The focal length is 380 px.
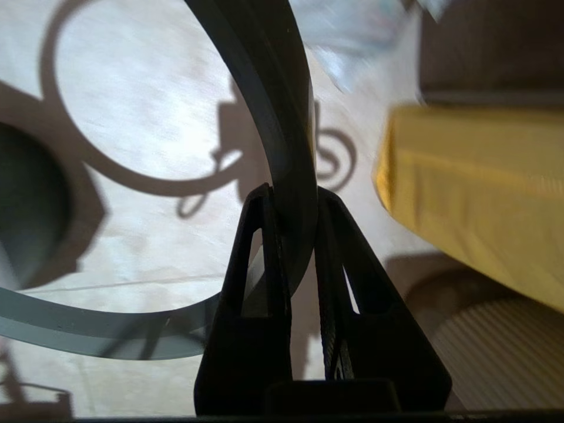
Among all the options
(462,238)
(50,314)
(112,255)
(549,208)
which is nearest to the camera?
(50,314)

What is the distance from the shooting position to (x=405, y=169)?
45.4 centimetres

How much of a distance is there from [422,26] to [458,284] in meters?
0.342

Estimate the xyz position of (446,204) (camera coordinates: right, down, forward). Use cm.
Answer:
(16.5, -0.7, 38.7)

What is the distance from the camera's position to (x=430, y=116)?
40.6 centimetres

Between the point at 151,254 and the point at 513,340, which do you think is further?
the point at 151,254

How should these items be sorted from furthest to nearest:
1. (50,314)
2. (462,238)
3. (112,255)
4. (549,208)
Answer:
(112,255)
(462,238)
(549,208)
(50,314)

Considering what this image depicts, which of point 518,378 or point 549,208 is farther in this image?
point 518,378

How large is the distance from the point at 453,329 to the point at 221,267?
0.316 meters

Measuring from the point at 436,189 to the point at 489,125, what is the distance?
90 mm

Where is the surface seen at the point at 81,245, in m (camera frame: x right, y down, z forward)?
(-0.277, 0.048, 0.514)

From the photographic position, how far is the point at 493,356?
0.425 m

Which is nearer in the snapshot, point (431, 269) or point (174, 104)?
point (174, 104)

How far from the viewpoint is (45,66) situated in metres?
0.435

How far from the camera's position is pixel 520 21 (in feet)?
1.439

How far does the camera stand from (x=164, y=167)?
0.495m

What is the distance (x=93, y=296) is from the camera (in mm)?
535

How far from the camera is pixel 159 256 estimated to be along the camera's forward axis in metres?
0.531

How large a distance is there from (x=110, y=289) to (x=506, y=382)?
0.503 metres

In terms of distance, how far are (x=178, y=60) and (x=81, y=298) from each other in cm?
35.8

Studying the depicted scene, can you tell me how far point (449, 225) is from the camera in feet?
1.306

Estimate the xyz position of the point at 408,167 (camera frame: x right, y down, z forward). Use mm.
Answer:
(146, -51, 446)

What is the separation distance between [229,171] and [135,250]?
0.174 metres
